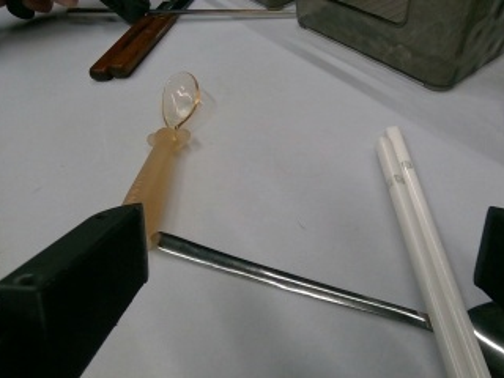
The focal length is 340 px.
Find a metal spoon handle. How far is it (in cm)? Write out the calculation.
Pixel: (178, 248)
Edge pixels: (156, 240), (430, 325)
Size in pixels = √((430 - 156)² + (325 - 240)²) = 287 px
Physical size ≈ 12.4 cm
Distance from the camera = focal length · physical size / size in pixels = 340 · 12.4 / 287 = 14.7 cm
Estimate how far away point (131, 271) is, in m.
0.08
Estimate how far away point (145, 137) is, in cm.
22.2
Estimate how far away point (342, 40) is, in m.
0.26
